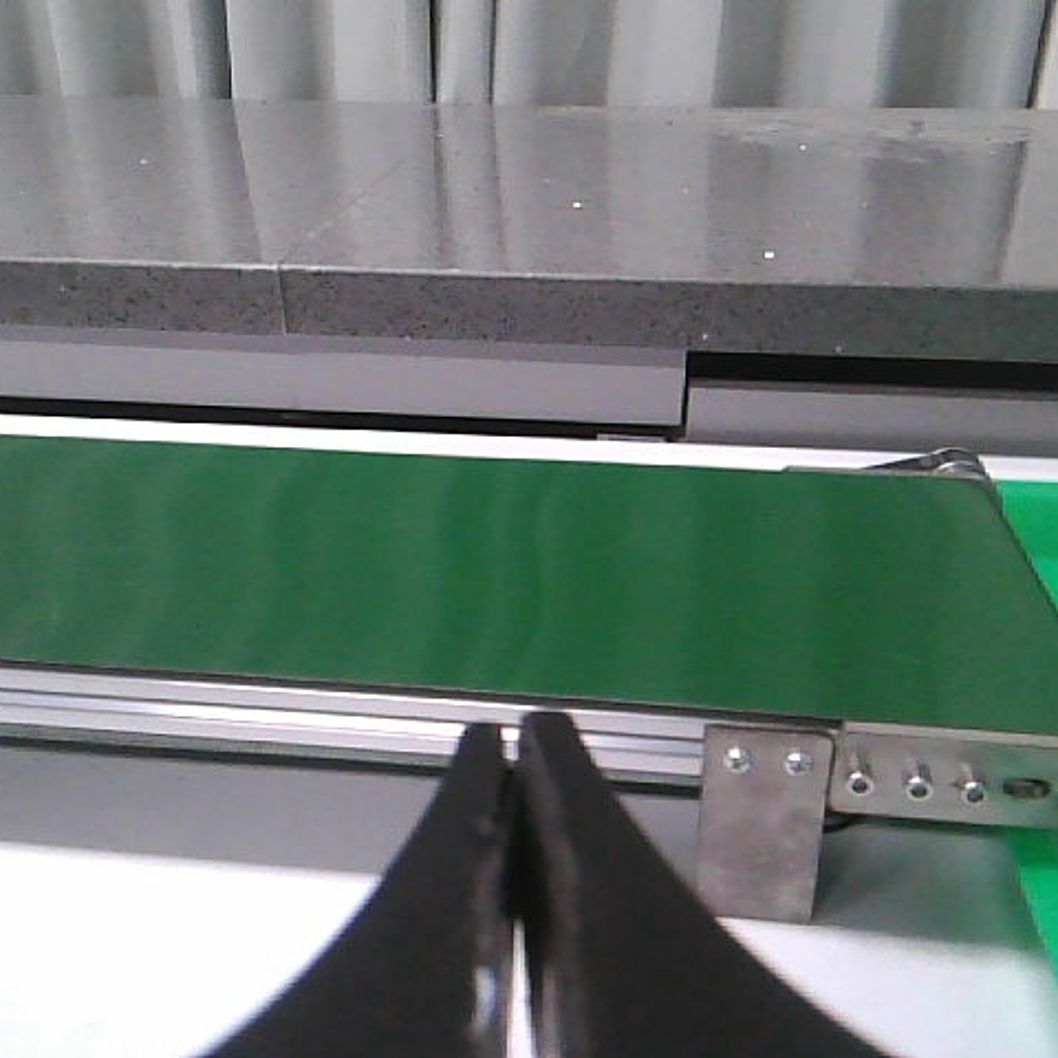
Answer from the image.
Query: check: width of the metal bracket at (765, 770) < 63 millimetres? (Y/N)
Result: Y
Query: Camera-to-metal bracket at (765, 770) range? Use mm.
Result: 296 millimetres
